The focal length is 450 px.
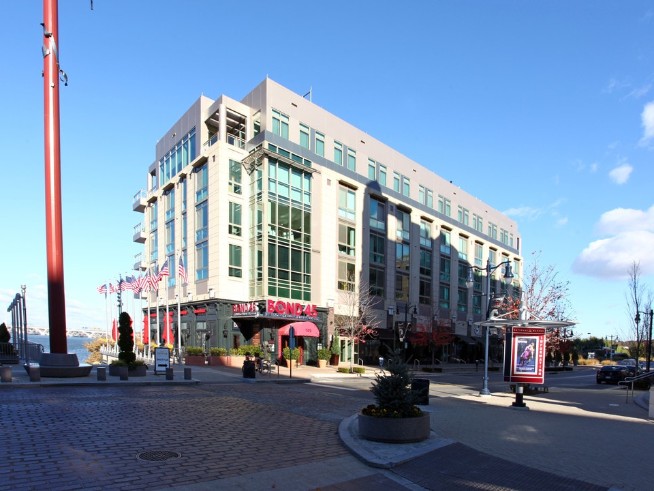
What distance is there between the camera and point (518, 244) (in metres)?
78.9

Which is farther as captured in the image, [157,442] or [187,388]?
[187,388]

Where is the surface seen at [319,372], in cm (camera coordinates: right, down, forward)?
(-50, 896, 3166)

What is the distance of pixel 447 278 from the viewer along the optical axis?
185 feet

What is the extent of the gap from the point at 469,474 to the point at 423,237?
45.6 m

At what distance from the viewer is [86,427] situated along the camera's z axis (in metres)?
9.75

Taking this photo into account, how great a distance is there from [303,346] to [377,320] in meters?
9.26

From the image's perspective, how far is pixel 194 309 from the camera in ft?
121

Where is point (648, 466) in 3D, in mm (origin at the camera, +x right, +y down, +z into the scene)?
(5768, 3960, 8035)

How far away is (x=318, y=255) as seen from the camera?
38.3 metres

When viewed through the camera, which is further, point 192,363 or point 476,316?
point 476,316

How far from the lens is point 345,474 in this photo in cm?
740

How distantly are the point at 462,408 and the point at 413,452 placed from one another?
7.46 m

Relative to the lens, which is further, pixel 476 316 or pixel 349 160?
pixel 476 316

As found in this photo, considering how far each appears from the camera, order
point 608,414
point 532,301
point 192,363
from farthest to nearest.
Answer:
point 532,301 > point 192,363 > point 608,414

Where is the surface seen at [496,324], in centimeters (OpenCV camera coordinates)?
(668, 310, 1770)

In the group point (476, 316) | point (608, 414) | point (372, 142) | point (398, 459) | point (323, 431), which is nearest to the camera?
point (398, 459)

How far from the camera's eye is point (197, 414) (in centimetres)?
1218

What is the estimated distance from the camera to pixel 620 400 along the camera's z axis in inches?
773

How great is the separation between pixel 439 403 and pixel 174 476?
11.6 m

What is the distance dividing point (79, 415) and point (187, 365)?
2081 centimetres

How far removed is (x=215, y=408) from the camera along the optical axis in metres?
13.4

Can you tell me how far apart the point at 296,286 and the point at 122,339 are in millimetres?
16113
